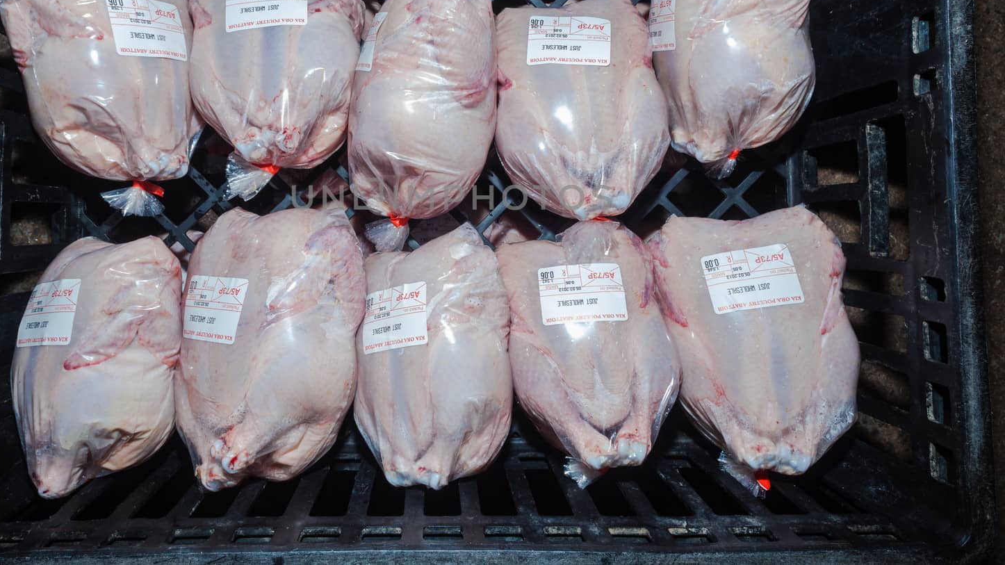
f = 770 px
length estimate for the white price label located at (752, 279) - 7 cm
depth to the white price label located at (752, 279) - 56 cm
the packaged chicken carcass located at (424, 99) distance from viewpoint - 55 cm
